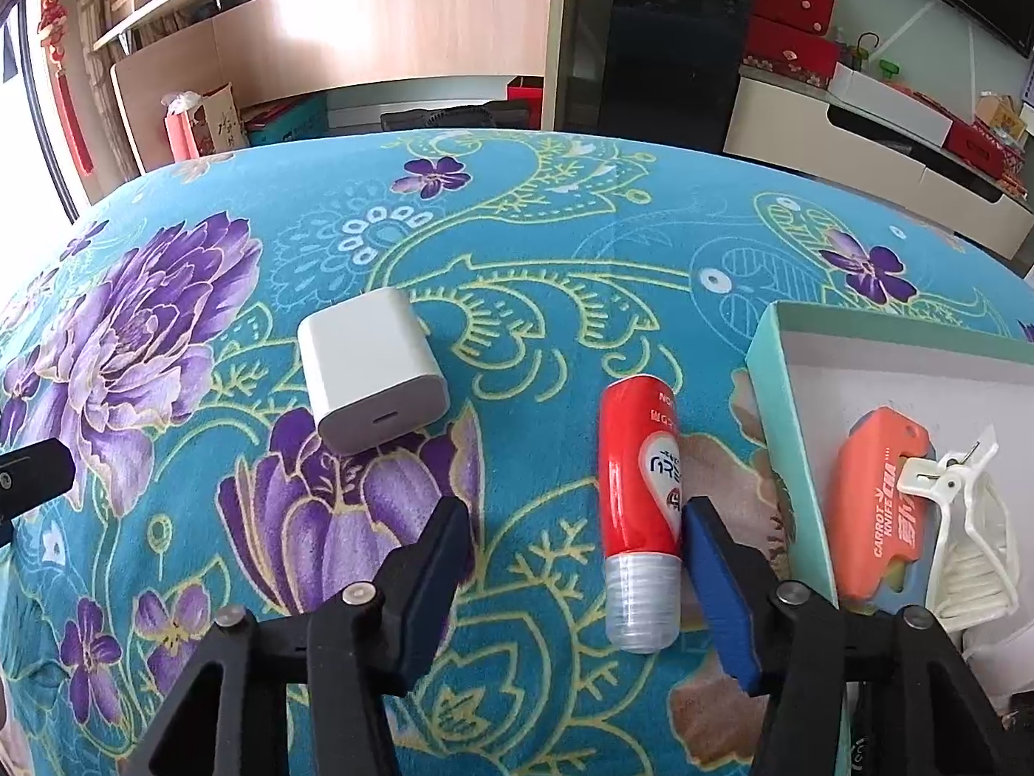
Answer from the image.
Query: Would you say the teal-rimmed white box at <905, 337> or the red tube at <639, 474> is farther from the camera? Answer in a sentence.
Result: For the teal-rimmed white box at <905, 337> versus the red tube at <639, 474>, the deeper object is the teal-rimmed white box.
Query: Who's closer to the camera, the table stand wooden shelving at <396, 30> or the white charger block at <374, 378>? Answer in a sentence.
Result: In this photo, of the table stand wooden shelving at <396, 30> and the white charger block at <374, 378>, the one closer to the camera is the white charger block.
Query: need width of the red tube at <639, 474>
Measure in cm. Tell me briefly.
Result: In reality, the red tube at <639, 474> is 2.1 centimeters wide.
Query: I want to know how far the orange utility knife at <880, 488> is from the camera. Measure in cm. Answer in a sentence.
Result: From the viewpoint of this photo, the orange utility knife at <880, 488> is 10.7 centimeters away.
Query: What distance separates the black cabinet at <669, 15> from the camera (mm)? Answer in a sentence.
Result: The black cabinet at <669, 15> has a depth from the camera of 745 millimeters.
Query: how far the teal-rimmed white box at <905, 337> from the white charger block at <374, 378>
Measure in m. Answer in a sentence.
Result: Measured in 3D, the distance from the teal-rimmed white box at <905, 337> to the white charger block at <374, 378> is 0.200 meters.
